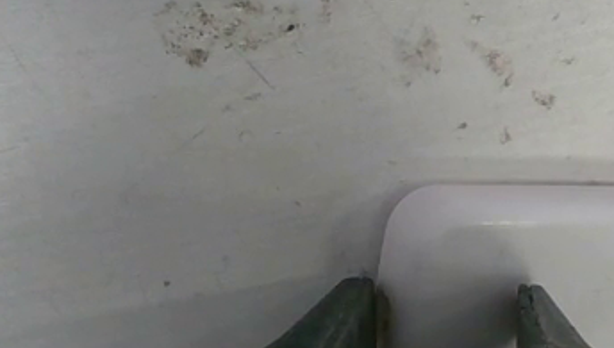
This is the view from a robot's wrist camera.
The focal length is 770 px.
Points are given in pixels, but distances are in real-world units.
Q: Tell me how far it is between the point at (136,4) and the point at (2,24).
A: Roughly 1.9 cm.
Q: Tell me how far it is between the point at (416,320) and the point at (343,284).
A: Roughly 1.7 cm.
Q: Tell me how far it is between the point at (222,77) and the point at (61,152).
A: Roughly 2.7 cm.
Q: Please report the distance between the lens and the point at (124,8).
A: Depth: 12.8 cm.
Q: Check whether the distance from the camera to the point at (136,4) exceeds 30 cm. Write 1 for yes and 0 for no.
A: 0
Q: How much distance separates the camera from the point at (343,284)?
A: It's 13.9 cm away.
